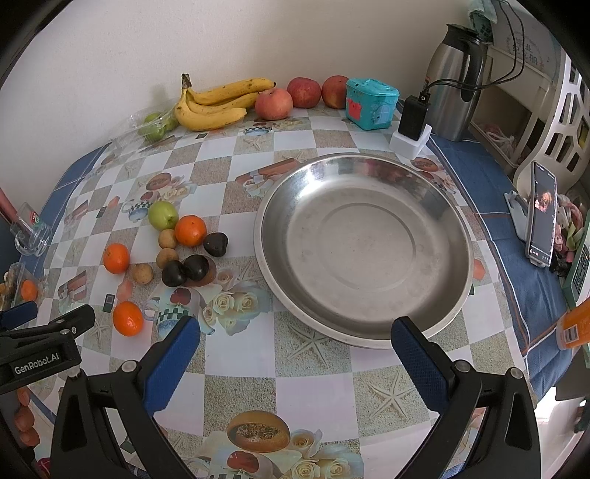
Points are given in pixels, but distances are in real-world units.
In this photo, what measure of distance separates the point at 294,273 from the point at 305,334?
60 millimetres

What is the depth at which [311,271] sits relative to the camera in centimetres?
22.2

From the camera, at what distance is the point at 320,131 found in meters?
0.351

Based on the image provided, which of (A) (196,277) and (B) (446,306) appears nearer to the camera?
(B) (446,306)

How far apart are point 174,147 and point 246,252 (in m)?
0.299

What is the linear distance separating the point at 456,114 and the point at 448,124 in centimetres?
3.3

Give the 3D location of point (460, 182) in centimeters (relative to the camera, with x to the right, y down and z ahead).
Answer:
(27.5, -11.7, 28.5)

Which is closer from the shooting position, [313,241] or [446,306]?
[446,306]

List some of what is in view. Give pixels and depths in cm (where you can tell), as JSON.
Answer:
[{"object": "teal box", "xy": [371, 104], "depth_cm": 30.5}, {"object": "empty steel plate", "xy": [363, 247], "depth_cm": 23.4}, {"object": "stand", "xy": [517, 215]}, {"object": "steel kettle", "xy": [455, 77]}, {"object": "charger", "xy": [413, 125], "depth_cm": 27.4}]

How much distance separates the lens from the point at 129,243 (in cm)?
25.7

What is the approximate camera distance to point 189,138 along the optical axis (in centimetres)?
37.4

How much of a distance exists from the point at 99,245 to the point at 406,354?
1.316 feet

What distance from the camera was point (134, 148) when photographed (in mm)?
399

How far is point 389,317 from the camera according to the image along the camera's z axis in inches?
7.61

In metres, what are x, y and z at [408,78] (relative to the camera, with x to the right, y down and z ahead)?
(0.291, -0.446, 0.390)

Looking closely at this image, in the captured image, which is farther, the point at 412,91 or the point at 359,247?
the point at 412,91

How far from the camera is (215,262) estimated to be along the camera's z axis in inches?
9.25

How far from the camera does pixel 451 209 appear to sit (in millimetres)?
217
